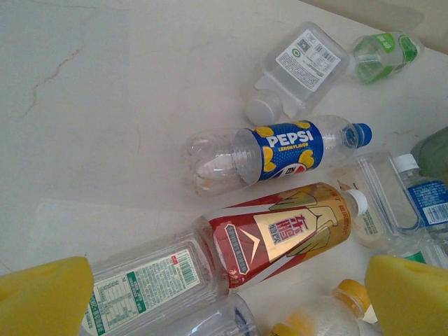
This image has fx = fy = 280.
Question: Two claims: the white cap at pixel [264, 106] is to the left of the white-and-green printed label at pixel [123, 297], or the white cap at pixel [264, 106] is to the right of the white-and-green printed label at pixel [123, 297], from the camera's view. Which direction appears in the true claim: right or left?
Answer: right

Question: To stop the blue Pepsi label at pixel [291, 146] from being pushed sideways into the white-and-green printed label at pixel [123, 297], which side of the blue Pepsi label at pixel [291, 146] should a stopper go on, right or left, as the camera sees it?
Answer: left

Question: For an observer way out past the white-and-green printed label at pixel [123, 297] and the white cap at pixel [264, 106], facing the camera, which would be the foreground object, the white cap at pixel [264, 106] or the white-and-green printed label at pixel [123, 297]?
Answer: the white cap

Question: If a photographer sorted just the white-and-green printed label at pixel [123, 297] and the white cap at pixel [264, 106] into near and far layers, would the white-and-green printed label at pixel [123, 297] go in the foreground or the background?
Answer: the foreground

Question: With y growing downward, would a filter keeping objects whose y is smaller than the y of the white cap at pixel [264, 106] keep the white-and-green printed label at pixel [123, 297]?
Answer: no

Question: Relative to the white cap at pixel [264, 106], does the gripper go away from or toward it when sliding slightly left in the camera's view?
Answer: away from

